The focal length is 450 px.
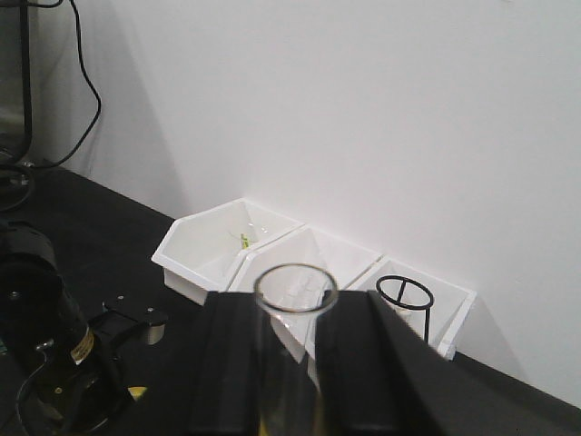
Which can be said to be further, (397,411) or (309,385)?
(309,385)

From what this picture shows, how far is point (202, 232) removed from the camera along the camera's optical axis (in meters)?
0.835

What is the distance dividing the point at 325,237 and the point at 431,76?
13.09 inches

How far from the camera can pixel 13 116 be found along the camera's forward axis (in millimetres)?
1026

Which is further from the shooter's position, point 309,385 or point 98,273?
point 98,273

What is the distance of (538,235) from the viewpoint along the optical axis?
0.653m

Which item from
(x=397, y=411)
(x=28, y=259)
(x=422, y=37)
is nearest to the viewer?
(x=397, y=411)

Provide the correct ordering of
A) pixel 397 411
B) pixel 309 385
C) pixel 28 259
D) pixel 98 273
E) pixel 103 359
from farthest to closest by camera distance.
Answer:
1. pixel 98 273
2. pixel 103 359
3. pixel 28 259
4. pixel 309 385
5. pixel 397 411

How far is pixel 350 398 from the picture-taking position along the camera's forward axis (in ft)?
0.258

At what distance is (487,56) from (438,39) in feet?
0.243

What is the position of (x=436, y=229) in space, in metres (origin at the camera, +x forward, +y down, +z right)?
(0.730, 0.041, 0.238)

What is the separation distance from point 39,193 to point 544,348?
42.37 inches

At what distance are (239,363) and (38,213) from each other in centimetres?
103.8

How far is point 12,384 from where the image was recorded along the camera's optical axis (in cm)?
54.2

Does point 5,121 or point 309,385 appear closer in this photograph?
point 309,385

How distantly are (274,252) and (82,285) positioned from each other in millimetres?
325

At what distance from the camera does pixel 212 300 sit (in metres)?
0.111

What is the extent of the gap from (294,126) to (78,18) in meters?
0.627

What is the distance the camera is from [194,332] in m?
0.097

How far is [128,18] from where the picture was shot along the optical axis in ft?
3.253

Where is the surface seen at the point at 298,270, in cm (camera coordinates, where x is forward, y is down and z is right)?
(11.3, 1.7, 0.2)

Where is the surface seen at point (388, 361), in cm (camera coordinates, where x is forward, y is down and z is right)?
(8.8, 3.1, 1.9)

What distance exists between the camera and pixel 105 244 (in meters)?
0.893
